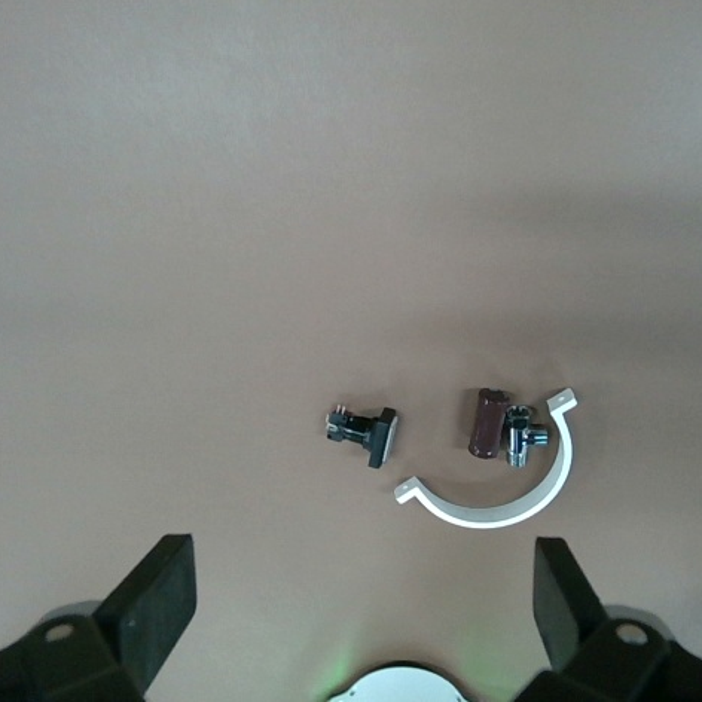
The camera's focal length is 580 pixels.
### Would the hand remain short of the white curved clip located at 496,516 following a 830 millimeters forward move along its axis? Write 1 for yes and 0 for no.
0

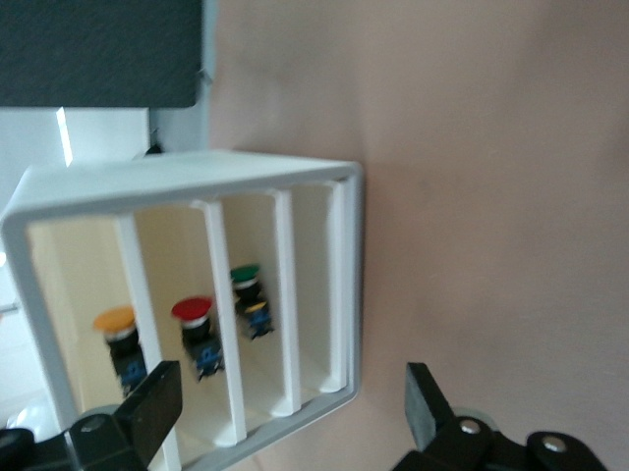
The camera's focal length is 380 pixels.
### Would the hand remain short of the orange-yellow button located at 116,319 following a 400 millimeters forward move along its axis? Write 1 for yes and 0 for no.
0

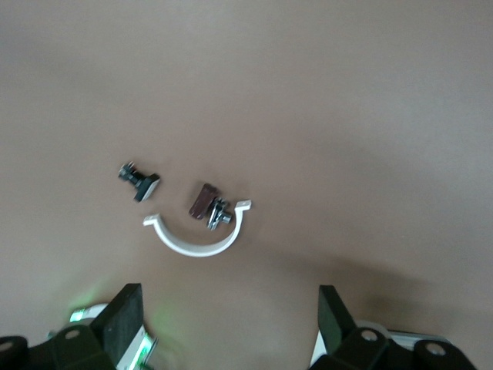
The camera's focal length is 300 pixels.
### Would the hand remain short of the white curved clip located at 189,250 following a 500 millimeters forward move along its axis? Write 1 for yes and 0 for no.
0

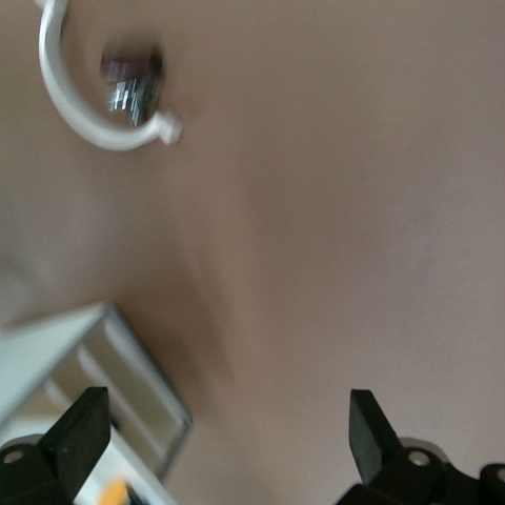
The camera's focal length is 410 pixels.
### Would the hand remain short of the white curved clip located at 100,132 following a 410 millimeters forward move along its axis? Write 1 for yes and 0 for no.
0

